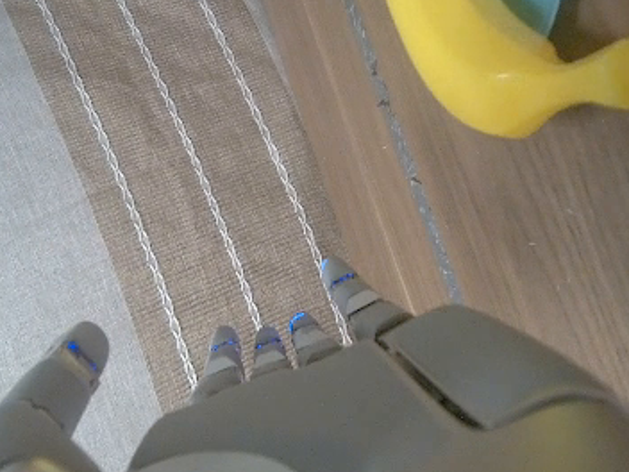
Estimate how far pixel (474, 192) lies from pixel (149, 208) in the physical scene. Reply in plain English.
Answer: Around 0.428 metres.
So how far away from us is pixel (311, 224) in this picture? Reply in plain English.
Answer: Close to 0.567 metres.
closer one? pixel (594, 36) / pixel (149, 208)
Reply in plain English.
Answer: Going with pixel (594, 36).
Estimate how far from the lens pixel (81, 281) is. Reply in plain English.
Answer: Depth: 0.507 metres.
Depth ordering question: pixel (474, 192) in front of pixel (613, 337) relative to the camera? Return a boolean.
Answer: false
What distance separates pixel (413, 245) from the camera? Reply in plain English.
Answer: About 0.355 metres from the camera.
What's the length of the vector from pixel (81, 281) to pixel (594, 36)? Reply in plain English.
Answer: It's about 0.553 metres.
